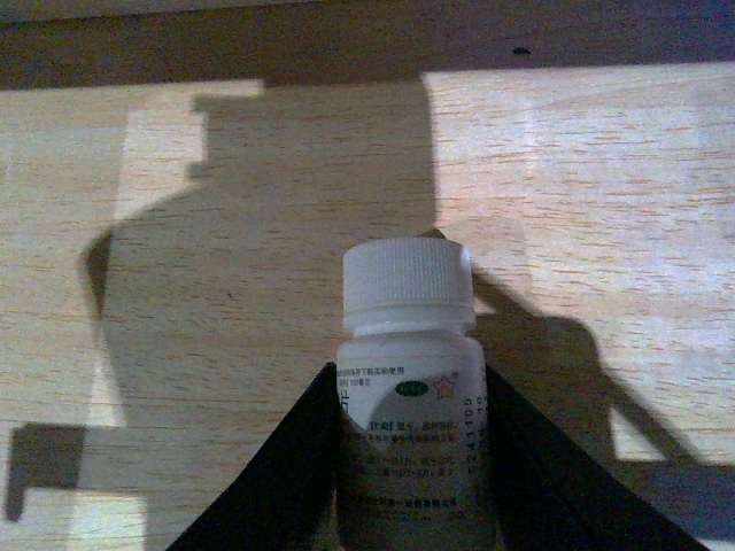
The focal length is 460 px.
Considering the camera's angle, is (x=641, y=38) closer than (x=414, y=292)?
No

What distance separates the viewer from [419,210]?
11.5cm

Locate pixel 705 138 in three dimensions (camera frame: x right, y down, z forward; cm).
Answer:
(8.4, -3.6, 11.3)

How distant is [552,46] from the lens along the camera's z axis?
0.404ft

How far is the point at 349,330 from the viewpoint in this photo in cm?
9.0

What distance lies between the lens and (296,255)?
0.381 feet

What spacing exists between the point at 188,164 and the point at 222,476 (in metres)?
0.08

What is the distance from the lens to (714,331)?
0.10 metres

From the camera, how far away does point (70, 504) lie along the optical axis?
0.350 ft

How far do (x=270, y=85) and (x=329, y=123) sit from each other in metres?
0.02

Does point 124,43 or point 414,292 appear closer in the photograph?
point 414,292

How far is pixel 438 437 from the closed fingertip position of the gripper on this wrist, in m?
0.02

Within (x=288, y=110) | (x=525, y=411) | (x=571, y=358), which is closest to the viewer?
(x=525, y=411)

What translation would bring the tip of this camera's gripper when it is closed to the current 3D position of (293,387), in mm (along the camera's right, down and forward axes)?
(-25, 3, 8)

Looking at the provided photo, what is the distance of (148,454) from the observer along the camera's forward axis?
0.354 feet

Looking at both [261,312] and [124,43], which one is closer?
[261,312]

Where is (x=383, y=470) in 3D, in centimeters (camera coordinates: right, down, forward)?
(0.3, 3.2, 7.8)

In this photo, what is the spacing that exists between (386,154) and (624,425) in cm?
8.5

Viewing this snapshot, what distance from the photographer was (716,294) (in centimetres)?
10.3

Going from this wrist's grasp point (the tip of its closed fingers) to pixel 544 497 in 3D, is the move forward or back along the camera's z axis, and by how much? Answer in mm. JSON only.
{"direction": "back", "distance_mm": 31}

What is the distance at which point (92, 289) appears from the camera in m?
0.12

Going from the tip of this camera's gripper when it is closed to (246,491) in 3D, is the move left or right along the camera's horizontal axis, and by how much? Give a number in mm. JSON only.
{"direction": "left", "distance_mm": 25}

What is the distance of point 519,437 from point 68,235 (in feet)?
0.41

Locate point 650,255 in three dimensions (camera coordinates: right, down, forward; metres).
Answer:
(0.067, -0.006, 0.107)

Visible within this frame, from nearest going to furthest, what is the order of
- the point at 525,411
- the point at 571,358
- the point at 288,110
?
the point at 525,411 → the point at 571,358 → the point at 288,110

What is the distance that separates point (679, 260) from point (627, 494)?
2.57 inches

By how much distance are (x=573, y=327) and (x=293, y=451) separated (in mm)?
69
